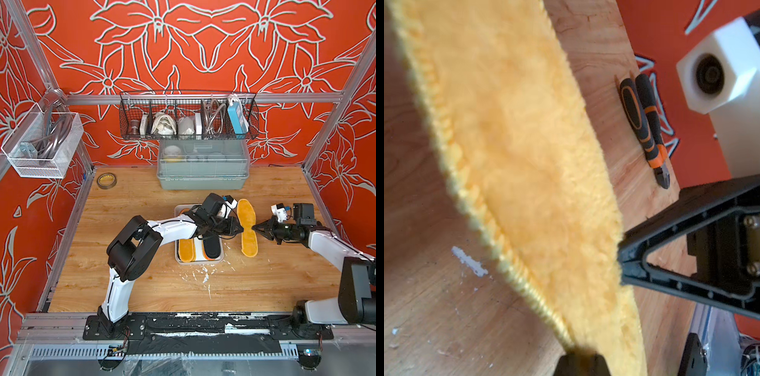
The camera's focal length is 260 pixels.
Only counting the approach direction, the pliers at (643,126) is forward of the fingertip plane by 29 centimeters.
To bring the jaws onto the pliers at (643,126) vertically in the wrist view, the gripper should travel 4 centimeters up.
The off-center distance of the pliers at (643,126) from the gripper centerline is 9 centimeters right.
